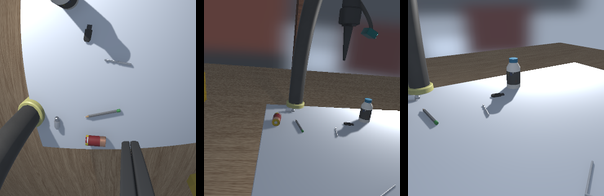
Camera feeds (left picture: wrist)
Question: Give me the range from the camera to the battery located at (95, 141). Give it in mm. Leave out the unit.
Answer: 424

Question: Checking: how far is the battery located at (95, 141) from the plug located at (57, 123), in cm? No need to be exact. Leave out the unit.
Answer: 13

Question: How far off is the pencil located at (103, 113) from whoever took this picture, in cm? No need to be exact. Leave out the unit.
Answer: 41

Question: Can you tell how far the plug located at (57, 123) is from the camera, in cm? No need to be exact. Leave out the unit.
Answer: 42

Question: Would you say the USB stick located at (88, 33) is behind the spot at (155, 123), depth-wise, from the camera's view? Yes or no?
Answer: No

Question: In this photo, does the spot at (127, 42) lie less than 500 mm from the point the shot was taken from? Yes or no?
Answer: Yes

